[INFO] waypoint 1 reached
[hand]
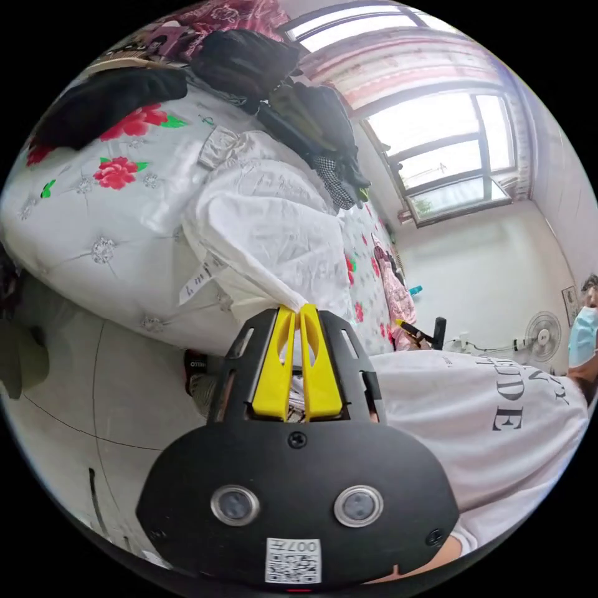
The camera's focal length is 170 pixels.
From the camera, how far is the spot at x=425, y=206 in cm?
around 168 centimetres
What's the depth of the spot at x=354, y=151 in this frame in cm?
around 51 centimetres
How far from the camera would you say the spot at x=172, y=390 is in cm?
around 69 centimetres
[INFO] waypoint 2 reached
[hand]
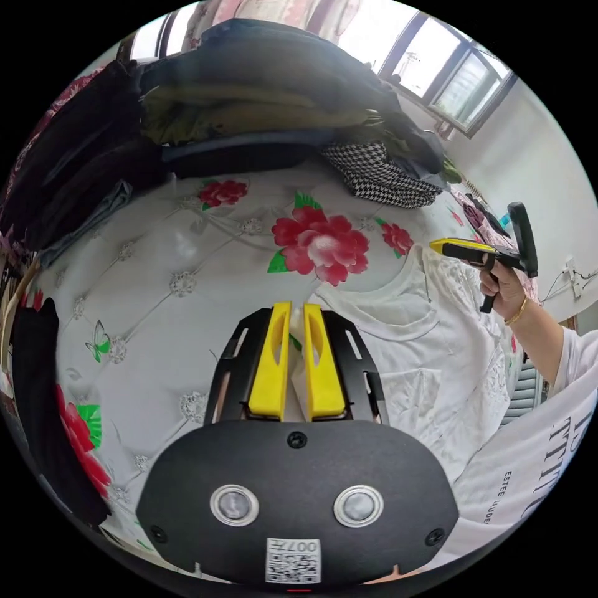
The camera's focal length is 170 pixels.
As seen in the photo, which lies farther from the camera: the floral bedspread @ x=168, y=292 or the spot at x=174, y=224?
the spot at x=174, y=224
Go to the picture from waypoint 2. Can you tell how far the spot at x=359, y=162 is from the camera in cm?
around 23 centimetres
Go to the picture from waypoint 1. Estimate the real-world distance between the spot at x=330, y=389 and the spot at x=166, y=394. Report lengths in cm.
around 99 centimetres
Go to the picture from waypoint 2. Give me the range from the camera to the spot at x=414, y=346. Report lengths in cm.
around 21 centimetres
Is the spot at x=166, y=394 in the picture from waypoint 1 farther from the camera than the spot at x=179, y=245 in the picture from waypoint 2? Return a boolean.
true
